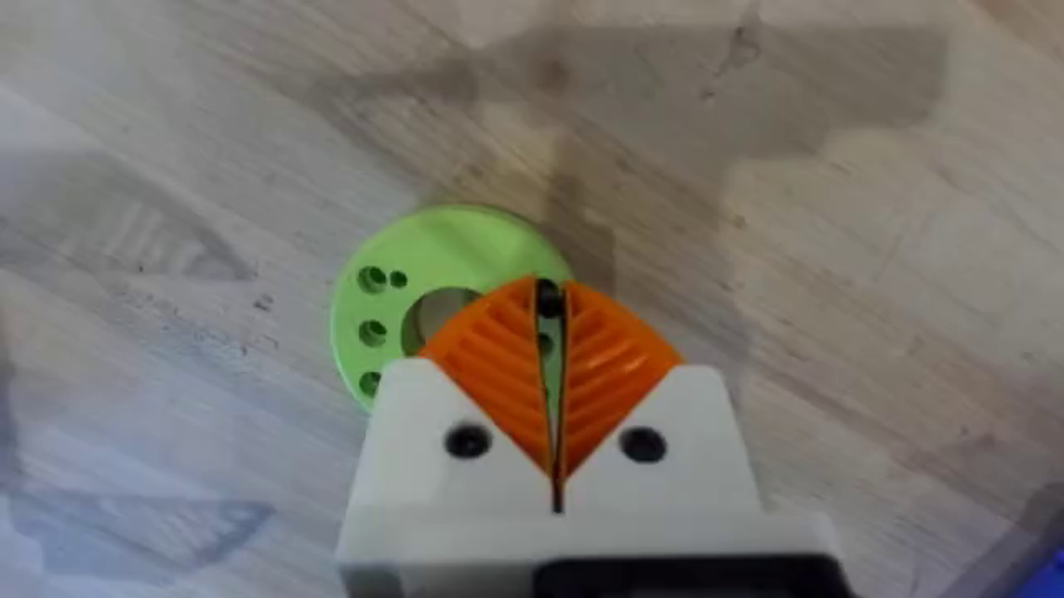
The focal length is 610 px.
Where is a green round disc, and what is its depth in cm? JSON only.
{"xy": [467, 248], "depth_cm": 19.9}
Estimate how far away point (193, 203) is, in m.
0.216
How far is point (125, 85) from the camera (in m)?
0.204
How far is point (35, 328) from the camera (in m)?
0.233
